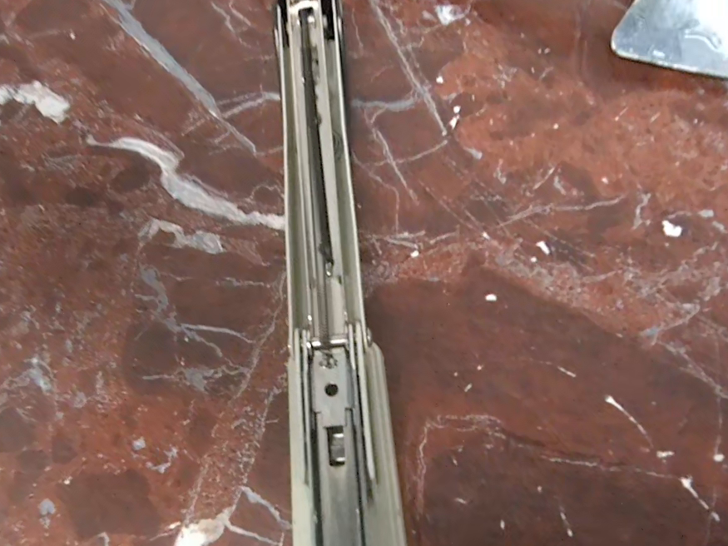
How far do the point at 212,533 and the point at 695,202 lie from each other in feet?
0.646

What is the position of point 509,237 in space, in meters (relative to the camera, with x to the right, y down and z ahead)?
(0.051, -0.010, 0.213)

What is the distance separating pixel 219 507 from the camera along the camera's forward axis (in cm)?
17.5

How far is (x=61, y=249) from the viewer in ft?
0.733

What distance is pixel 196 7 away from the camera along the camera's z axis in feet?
0.908

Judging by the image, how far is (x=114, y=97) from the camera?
25.7 centimetres

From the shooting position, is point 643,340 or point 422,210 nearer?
point 643,340

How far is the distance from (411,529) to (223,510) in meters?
0.062

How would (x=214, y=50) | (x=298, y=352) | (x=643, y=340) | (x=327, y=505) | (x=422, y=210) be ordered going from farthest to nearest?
(x=214, y=50) > (x=422, y=210) > (x=643, y=340) > (x=298, y=352) > (x=327, y=505)

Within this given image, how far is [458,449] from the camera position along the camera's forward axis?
0.590 feet

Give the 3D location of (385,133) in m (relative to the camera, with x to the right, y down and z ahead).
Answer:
(0.007, -0.050, 0.237)

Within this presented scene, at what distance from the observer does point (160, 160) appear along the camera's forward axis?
0.240m

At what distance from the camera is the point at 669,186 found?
21.8 cm

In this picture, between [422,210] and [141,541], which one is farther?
[422,210]

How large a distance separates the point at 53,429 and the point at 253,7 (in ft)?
0.640

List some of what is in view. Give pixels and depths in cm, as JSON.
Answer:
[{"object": "stapler", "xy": [326, 272], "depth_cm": 18.1}]

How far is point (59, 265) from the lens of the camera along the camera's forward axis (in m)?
0.220

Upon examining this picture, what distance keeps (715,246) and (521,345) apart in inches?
2.87
